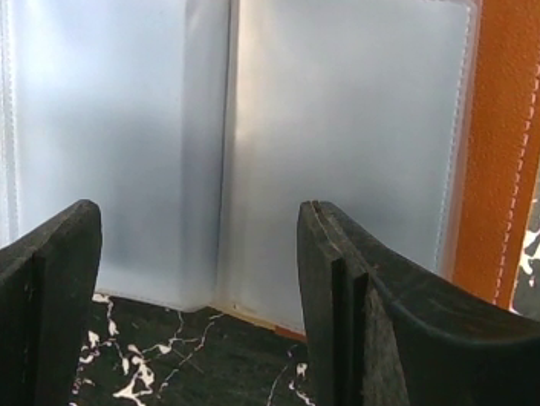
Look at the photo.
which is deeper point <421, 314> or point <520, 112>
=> point <520, 112>
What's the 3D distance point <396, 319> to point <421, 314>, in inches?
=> ~0.2 in
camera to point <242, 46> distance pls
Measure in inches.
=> ~5.6 in
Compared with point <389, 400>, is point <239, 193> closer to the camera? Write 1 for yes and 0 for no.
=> 0
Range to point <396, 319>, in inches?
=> ~3.0 in
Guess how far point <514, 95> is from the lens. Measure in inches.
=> ~5.0 in
